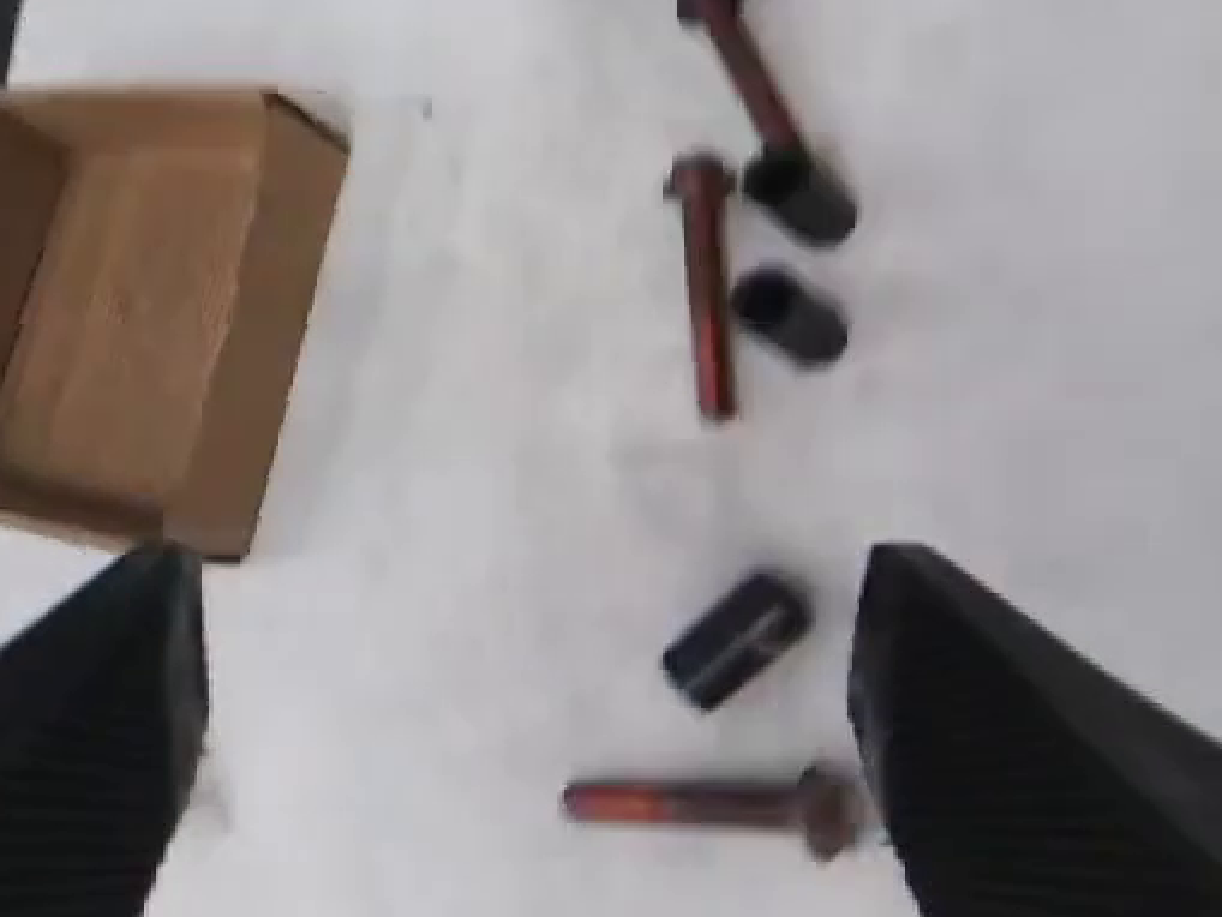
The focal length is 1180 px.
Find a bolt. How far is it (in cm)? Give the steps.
Location: (699, 807)
Edge pixels: (606, 779), (862, 818)
Apparent span = √((862 - 606)² + (818 - 779)²) = 259 px
Physical span ≈ 6.1 cm
Distance = focal length · physical span / apparent span = 1180 · 6.1 / 259 = 27.8 cm
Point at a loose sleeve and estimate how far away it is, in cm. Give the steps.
Location: (731, 637)
Edge pixels: (677, 692), (799, 584)
Apparent span = √((799 - 677)² + (692 - 584)²) = 163 px
Physical span ≈ 3.8 cm
Distance = focal length · physical span / apparent span = 1180 · 3.8 / 163 = 27.5 cm
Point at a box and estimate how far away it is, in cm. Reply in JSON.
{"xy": [104, 301], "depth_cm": 44.1}
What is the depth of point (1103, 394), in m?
0.260
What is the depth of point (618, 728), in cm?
29.4
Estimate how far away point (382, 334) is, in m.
0.369
